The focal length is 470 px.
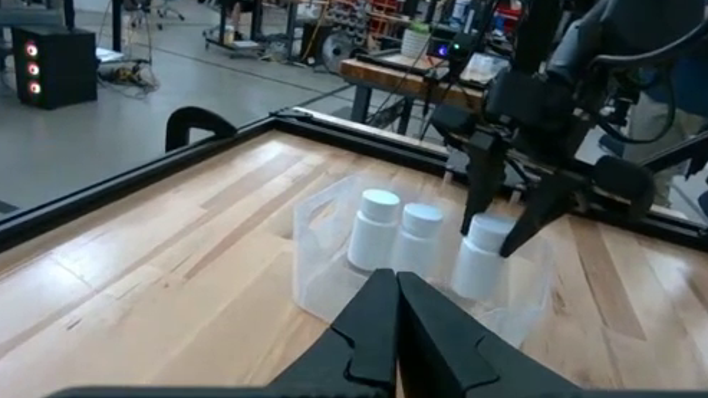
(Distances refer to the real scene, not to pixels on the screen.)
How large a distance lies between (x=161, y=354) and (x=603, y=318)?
41.1cm

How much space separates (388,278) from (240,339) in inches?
10.74

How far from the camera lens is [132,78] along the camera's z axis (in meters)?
3.959

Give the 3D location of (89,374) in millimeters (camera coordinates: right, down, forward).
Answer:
(-167, 111, 289)

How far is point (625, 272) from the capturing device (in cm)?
56.8

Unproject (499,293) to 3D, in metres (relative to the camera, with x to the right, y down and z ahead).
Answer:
(0.145, 0.095, 0.461)

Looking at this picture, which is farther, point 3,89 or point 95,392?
point 3,89

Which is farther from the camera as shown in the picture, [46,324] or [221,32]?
[221,32]

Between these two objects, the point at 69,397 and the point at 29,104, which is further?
the point at 29,104

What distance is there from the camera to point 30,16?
130.69 inches

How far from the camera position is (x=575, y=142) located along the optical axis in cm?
37.1

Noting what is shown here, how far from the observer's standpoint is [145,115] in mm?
3424

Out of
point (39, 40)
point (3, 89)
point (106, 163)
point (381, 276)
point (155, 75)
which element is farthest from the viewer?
point (155, 75)

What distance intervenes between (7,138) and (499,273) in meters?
3.109

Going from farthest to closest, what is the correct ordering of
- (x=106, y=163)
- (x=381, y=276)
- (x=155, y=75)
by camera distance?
(x=155, y=75) > (x=106, y=163) > (x=381, y=276)

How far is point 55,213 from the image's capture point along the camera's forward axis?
1.418ft

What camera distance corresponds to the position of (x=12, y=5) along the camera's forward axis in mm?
3563

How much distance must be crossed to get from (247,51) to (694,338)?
5.319 m

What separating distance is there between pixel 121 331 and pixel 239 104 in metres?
3.958

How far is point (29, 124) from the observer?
113.73 inches

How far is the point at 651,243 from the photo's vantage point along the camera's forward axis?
2.204ft

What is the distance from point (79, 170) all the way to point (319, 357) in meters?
2.810

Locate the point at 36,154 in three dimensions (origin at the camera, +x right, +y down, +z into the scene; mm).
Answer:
(-1728, -242, 2531)
